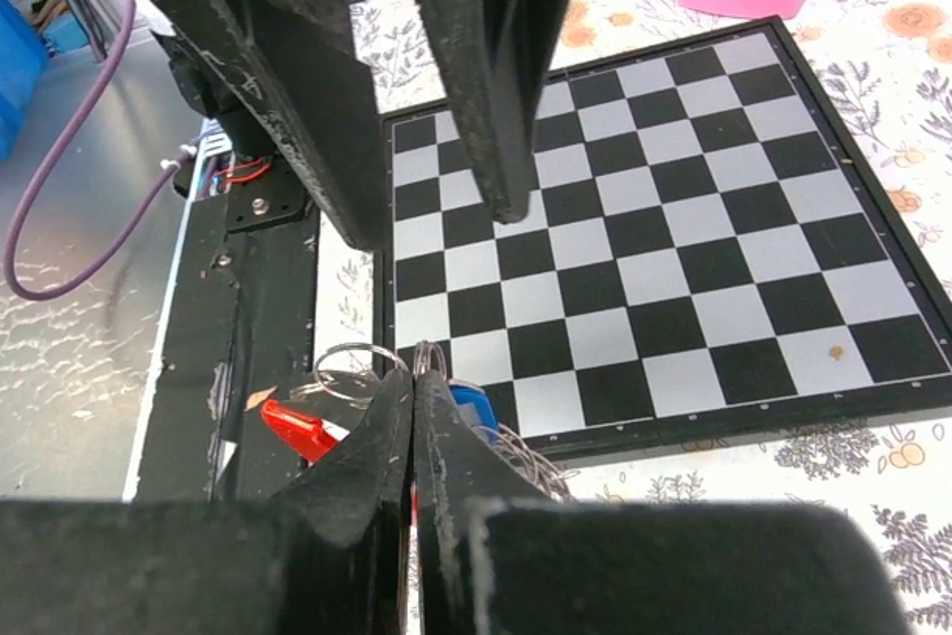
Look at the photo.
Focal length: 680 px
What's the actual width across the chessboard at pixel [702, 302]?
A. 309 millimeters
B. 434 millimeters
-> A
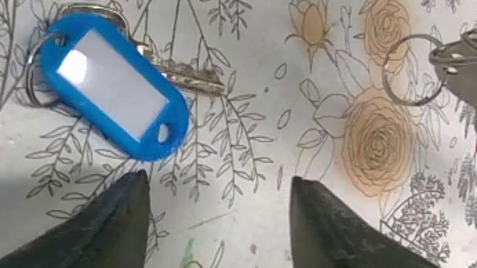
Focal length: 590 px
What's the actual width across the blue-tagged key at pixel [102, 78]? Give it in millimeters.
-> 23 millimeters.
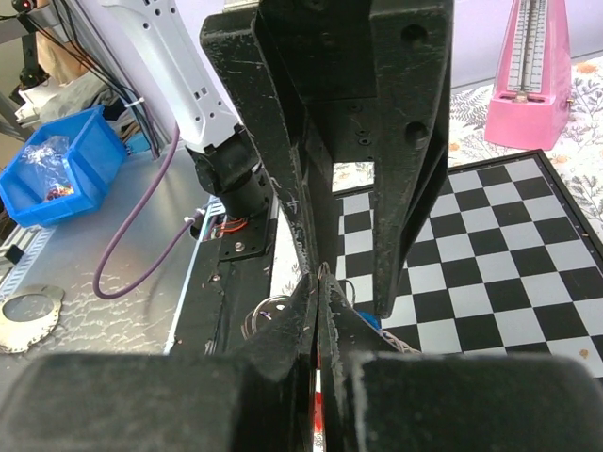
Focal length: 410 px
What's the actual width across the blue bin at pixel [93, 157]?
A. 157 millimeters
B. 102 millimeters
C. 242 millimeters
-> C
